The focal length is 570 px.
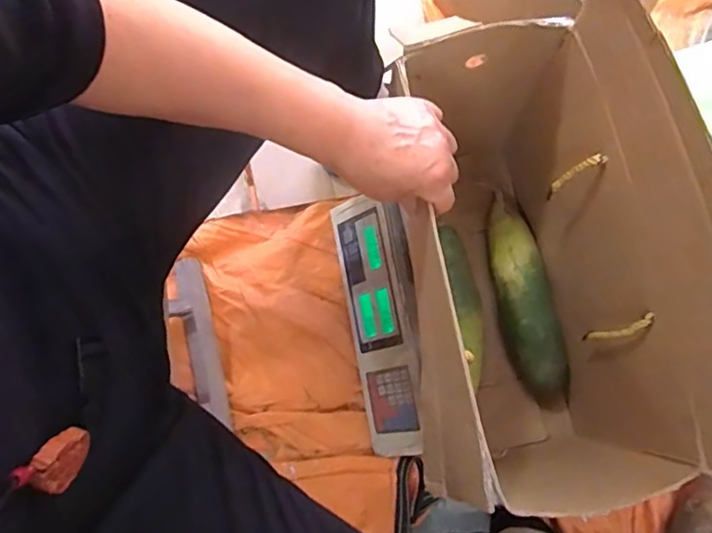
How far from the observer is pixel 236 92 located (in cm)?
34.1

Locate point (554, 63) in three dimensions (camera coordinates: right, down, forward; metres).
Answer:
(0.173, -0.177, 0.499)

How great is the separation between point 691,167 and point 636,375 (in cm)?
19.8

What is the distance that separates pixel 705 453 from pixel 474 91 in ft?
1.179

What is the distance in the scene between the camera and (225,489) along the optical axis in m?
0.419

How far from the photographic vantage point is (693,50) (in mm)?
553

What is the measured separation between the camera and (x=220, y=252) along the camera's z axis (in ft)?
2.612

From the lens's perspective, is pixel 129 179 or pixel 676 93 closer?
pixel 676 93

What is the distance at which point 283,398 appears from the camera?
29.93 inches

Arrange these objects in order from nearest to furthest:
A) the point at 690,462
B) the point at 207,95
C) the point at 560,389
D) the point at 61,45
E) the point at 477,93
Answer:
the point at 61,45 < the point at 207,95 < the point at 690,462 < the point at 477,93 < the point at 560,389

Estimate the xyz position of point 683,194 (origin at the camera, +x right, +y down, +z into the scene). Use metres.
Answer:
(0.215, -0.047, 0.375)

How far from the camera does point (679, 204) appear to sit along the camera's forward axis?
0.384m

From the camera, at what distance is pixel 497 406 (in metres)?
0.647

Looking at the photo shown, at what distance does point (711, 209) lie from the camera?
347 mm

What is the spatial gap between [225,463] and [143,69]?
0.282 m

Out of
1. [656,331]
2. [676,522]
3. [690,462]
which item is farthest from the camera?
[676,522]

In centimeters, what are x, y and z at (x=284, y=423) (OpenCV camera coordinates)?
(-9.4, 20.8, 75.4)

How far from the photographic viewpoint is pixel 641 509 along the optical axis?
72.5 cm

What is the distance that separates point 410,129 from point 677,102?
171 millimetres

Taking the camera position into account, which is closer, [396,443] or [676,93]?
[676,93]

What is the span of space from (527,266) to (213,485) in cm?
39.8

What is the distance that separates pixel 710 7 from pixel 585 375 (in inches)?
25.59
